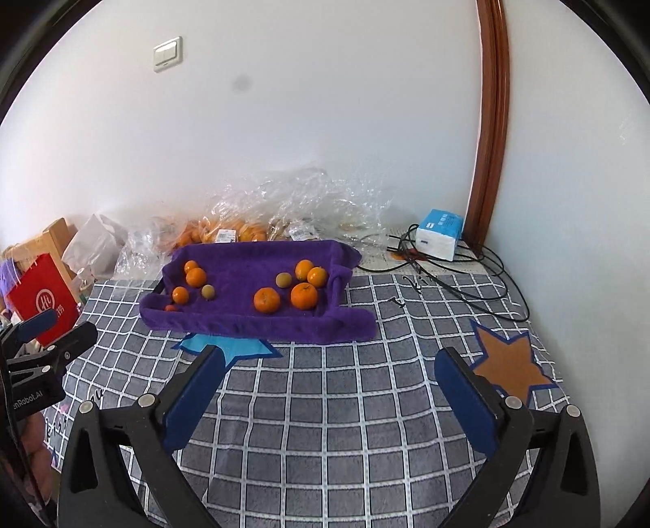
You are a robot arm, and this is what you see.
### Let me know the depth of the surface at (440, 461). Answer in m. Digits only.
0.191

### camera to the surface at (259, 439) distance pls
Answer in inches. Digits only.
8.8

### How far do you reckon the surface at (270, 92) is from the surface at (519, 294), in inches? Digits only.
28.5

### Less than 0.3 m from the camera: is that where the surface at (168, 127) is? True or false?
false

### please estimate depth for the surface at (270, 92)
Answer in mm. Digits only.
442

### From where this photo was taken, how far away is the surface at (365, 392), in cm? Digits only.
27.4

